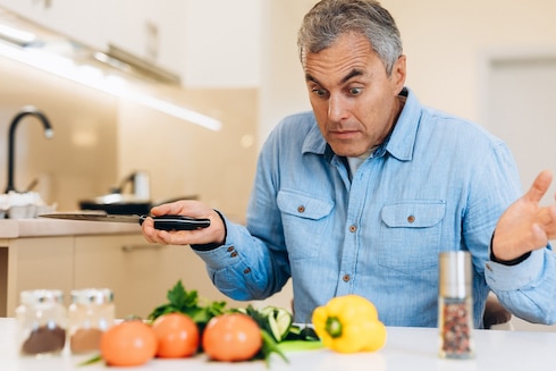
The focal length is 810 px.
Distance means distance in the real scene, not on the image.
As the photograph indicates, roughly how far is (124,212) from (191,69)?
124cm

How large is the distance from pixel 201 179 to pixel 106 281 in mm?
1538

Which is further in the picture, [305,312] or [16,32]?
[16,32]

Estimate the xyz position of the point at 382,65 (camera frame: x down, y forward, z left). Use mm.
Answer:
(-255, 1720, -223)

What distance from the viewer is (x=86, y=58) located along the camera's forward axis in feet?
11.0

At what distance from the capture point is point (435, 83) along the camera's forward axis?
6028 mm

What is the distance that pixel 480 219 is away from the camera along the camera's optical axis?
169 cm

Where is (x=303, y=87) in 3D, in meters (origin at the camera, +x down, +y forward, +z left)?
(-0.68, 5.61, -0.18)

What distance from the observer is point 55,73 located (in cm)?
349

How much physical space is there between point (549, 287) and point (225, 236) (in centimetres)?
63

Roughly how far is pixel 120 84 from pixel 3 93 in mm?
1078

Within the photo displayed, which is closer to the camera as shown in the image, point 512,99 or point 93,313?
point 93,313

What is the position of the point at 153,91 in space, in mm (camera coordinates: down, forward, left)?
(-484, 4149, 639)

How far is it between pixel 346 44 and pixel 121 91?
2.69 m

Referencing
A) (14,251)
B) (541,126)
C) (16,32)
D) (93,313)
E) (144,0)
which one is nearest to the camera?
(93,313)

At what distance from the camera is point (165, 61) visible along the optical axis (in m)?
3.85

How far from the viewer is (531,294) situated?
142 cm

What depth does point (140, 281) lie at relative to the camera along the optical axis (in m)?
2.90

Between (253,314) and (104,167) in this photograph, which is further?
(104,167)

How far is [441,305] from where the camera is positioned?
1.03 m

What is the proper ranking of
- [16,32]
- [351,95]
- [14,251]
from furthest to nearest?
[16,32]
[14,251]
[351,95]

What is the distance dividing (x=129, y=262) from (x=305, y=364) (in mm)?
1892

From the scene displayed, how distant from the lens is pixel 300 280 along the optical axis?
1819 mm
